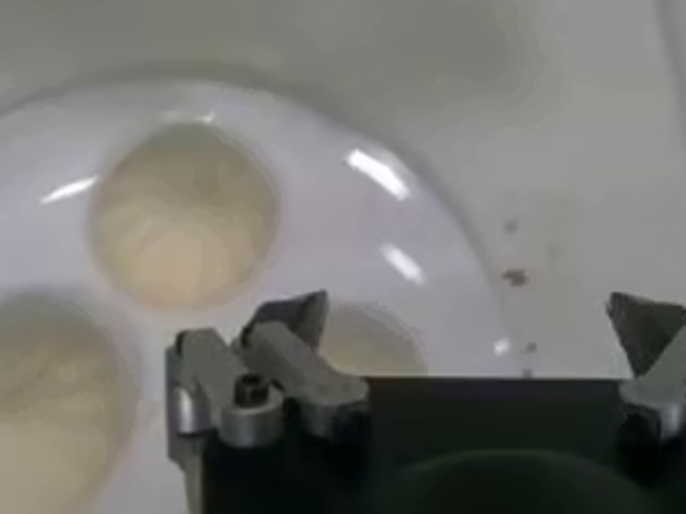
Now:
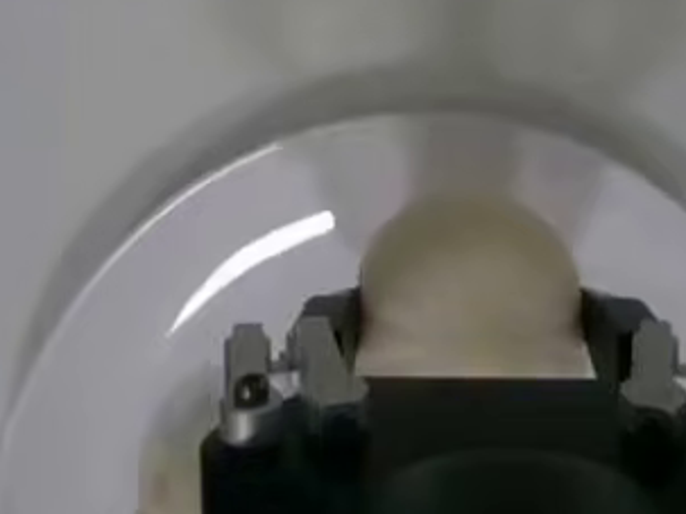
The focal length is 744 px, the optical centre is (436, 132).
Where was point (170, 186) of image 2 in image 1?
[46, 79]
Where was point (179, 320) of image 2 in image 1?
[41, 194]
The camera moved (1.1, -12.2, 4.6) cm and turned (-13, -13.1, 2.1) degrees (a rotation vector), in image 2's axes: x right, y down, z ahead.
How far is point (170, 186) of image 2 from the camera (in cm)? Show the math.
Match in image 1: (46, 79)
Lens distortion: small
Without the rotation = (46, 79) rotated by (13, 13.1, -2.1) degrees = (228, -74)
Shift in y = -74 − 186 = -260 px
Pixels from centre = -74 − 132 = -206 px
Depth = (focal length × move down − pixels from centre × move ahead) / shift = (744 × (-12.2) − (-206) × 4.6) / (-260) = (-9076.8 − (-947.6)) / (-260) = -8129.2 / (-260) = 31.3 cm
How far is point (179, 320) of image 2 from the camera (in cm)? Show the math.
Match in image 1: (41, 194)
Lens distortion: small
Without the rotation = (41, 194) rotated by (13, 13.1, -2.1) degrees = (237, 36)
Shift in y = 36 − 320 = -284 px
Pixels from centre = 36 − 132 = -96 px
Depth = (focal length × move down − pixels from centre × move ahead) / shift = (744 × (-12.2) − (-96) × 4.6) / (-284) = (-9076.8 − (-441.6)) / (-284) = -8635.2 / (-284) = 30.4 cm
